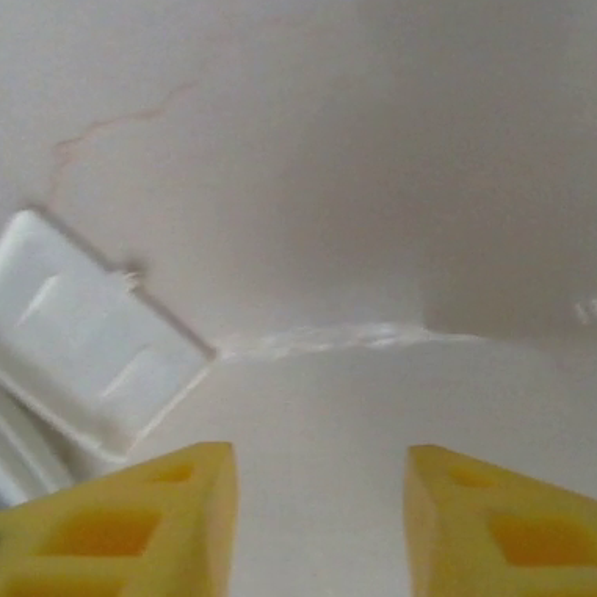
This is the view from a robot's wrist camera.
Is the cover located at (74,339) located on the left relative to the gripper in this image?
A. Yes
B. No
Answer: A
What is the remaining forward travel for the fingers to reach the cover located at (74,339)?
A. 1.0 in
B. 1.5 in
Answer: B
